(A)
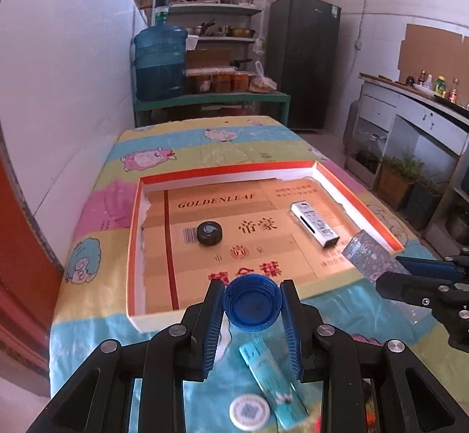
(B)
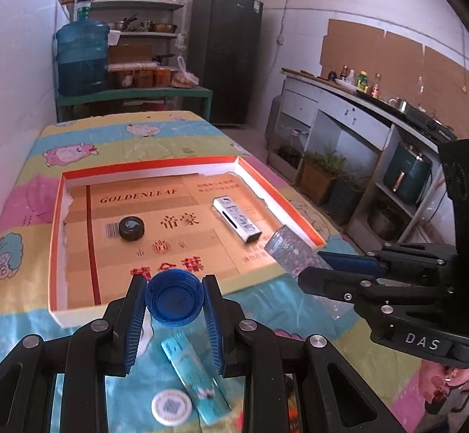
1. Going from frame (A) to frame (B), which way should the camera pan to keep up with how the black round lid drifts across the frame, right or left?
left
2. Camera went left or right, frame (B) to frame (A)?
left
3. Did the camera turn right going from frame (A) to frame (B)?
yes
